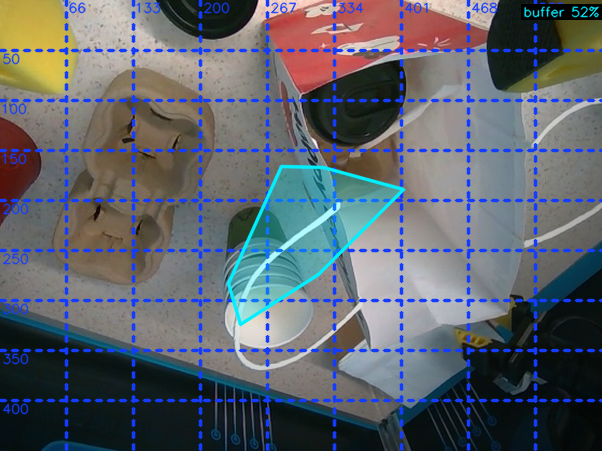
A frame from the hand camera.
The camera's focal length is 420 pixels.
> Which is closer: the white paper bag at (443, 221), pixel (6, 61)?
When the white paper bag at (443, 221) and pixel (6, 61) are compared by distance to the camera, the closer is pixel (6, 61).
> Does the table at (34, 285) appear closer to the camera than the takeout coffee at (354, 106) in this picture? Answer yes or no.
No
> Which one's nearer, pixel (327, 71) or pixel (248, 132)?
Comparing pixel (327, 71) and pixel (248, 132), the smaller distance from the camera belongs to pixel (327, 71).
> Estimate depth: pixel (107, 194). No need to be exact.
Looking through the camera, pixel (107, 194) is about 40 centimeters away.
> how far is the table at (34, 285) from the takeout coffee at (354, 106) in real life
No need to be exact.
The direct distance between the takeout coffee at (354, 106) and the table at (34, 285) works out to 48 centimeters.
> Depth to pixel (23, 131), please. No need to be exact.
The estimated depth of pixel (23, 131) from the camera is 44 centimeters.
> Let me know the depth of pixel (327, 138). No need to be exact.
The distance between the lens and pixel (327, 138) is 36 centimeters.
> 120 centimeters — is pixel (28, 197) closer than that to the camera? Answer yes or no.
Yes
